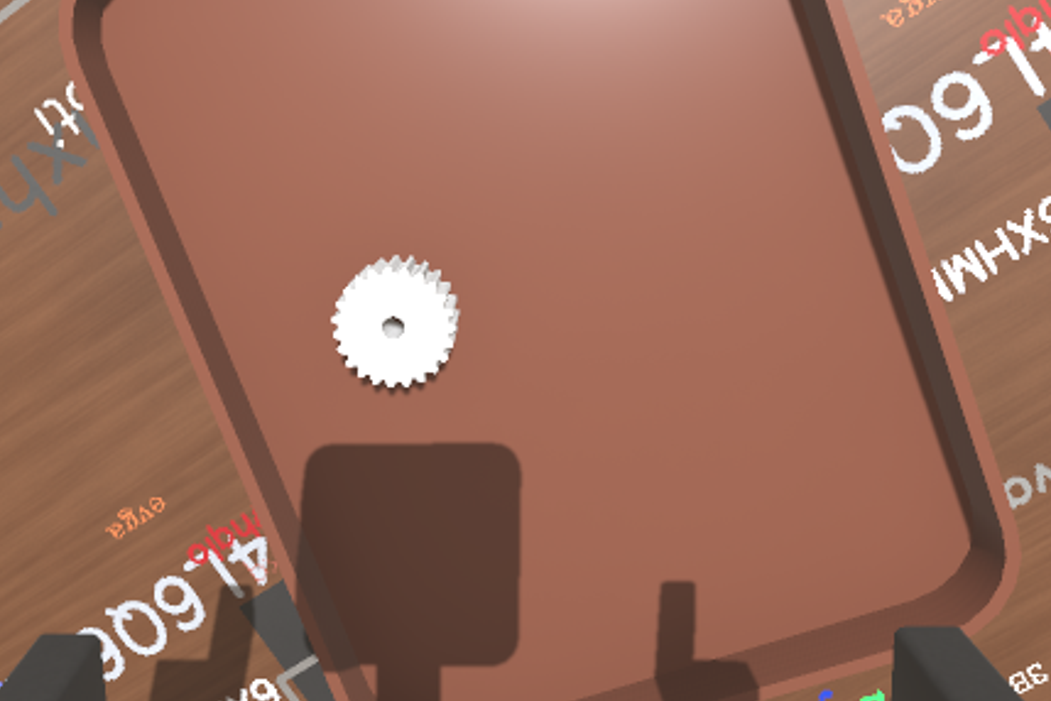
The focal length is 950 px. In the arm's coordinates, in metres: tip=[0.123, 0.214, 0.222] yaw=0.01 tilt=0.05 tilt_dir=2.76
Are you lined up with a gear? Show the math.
Gear: pixel (385, 337)
Where the gripper would land: (503, 373)
Offset right in the picture ≈ -0.028 m
Offset up in the picture ≈ 0.014 m
Picture right, in the arm's axes = (cos(yaw), sin(yaw)) = (cos(0.01), sin(0.01)) = (1.000, 0.010)
Picture up, in the arm's axes = (-sin(yaw), cos(yaw)) = (-0.010, 1.000)
Move = offset right × picture right + offset up × picture up = -0.028 × (1.000, 0.010) + 0.014 × (-0.010, 1.000) = (-0.028, 0.014) m
Goal = tip + move = (0.123, 0.214) + (-0.028, 0.014) = (0.095, 0.228) m
Distance to move = √((-0.028)² + 0.014²) = 0.031 m
Lined up (within 0.02 m)? 0.031 ≥ 0.02, so no
